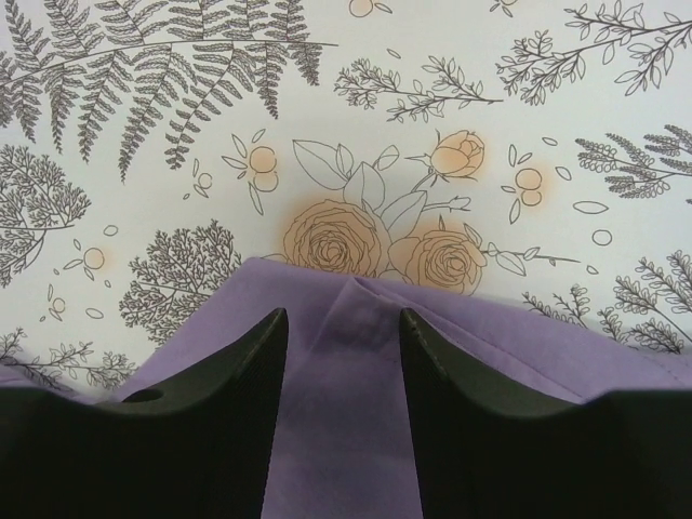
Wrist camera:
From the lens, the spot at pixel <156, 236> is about 6.6 in away.
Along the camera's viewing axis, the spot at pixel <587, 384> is 5.7 in out.
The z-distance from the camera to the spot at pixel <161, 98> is 6.6 in.
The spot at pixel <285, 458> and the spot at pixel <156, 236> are 4.0 in apart.
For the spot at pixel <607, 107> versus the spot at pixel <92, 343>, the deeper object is the spot at pixel <92, 343>.
